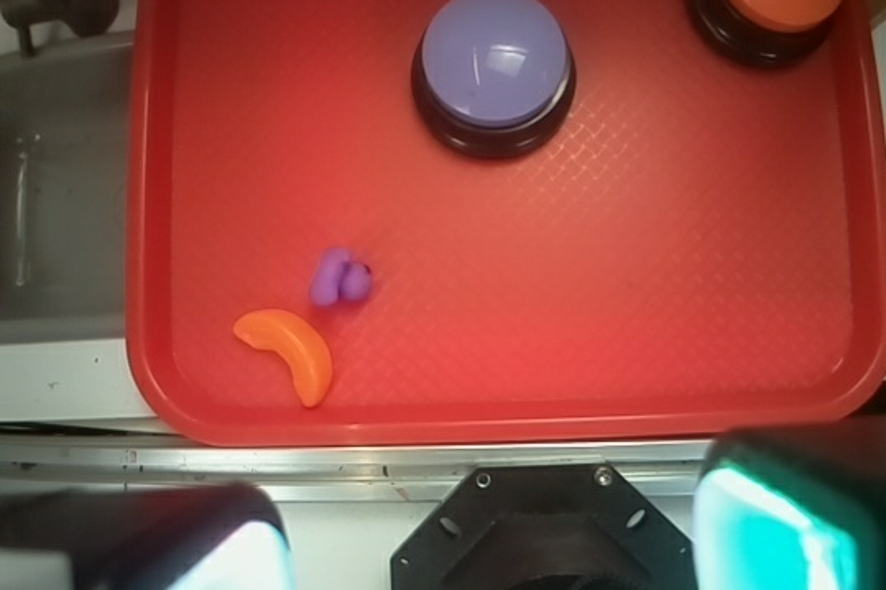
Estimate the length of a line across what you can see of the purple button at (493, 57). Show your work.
Actual size ≈ 7.0 cm
Endpoints: (435, 96), (553, 18)
Apparent size = √((553 − 435)² + (96 − 18)²) = 141 px
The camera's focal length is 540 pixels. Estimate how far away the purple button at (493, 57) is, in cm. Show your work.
Depth = focal length × actual size / apparent size = 540 × 7.0 / 141 = 26.8 cm
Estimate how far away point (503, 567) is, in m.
0.217
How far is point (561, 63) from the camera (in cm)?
26.4
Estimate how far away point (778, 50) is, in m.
0.290
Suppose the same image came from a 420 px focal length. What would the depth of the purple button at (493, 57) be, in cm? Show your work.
Depth = focal length × actual size / apparent size = 420 × 7.0 / 141 = 20.9 cm
